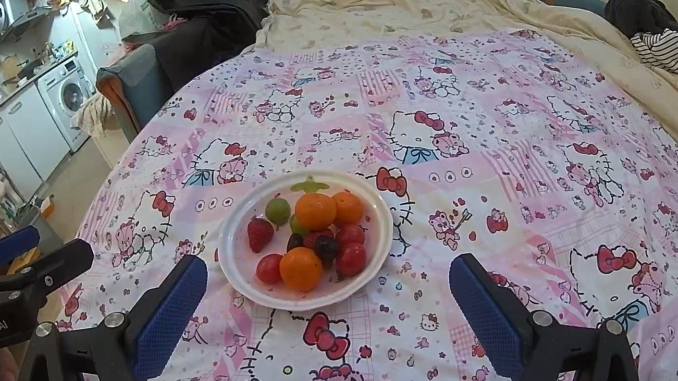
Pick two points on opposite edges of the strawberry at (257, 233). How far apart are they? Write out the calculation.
Physical size: about 3.5 cm
Edges: (248, 243), (269, 222)
Size in pixels = sqrt((269 - 248)^2 + (243 - 222)^2) = 30 px
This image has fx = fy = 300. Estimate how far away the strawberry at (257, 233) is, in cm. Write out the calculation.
Distance from the camera = focal length * physical size / size in pixels = 300 * 3.5 / 30 = 35.0 cm
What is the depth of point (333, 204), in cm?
31.4
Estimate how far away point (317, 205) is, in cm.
30.7
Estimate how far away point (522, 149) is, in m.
0.350
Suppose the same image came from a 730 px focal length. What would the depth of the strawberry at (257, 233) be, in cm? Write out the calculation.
Distance from the camera = focal length * physical size / size in pixels = 730 * 3.5 / 30 = 85.2 cm
